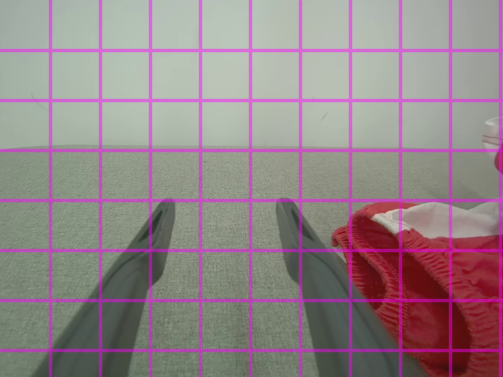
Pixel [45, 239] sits 193 mm from the camera.
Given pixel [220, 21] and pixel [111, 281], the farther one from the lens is pixel [220, 21].
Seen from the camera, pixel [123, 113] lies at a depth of 452 mm.
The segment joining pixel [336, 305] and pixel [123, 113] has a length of 494 mm.
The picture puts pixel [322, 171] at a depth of 324 mm.
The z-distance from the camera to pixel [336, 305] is 66 mm.
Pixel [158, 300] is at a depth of 164 mm.
